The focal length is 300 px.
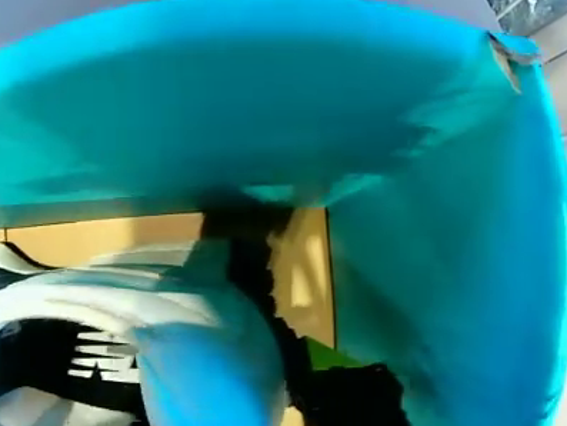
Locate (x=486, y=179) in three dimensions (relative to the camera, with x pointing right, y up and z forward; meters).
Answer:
(0.040, 0.007, 0.050)

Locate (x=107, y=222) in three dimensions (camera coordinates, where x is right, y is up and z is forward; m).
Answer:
(-0.100, -0.005, 0.152)

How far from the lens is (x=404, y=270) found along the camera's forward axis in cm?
8.7

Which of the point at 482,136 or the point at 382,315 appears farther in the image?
the point at 382,315

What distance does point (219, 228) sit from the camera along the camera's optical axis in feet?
0.524

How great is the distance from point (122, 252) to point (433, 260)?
5.94 inches

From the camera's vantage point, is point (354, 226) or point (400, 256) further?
point (354, 226)

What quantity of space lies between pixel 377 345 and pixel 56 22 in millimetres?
313

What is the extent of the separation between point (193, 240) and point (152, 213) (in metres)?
0.027

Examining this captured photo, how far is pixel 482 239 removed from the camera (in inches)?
2.08

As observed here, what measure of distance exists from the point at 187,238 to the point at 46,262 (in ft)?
0.321

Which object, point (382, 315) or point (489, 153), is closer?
point (489, 153)

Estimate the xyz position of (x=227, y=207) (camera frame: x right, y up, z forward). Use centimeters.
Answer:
(-2.8, 0.3, 15.3)

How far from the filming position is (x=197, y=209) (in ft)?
0.493

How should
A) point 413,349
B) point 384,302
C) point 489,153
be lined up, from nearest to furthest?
point 489,153, point 413,349, point 384,302

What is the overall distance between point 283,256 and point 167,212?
66 mm

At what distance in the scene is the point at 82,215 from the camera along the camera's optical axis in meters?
0.132

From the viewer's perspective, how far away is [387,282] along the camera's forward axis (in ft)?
0.327

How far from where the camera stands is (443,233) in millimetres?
67

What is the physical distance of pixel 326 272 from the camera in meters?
0.164

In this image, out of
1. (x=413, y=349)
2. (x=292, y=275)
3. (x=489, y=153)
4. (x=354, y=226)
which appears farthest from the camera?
(x=292, y=275)

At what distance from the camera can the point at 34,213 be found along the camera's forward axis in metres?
0.115
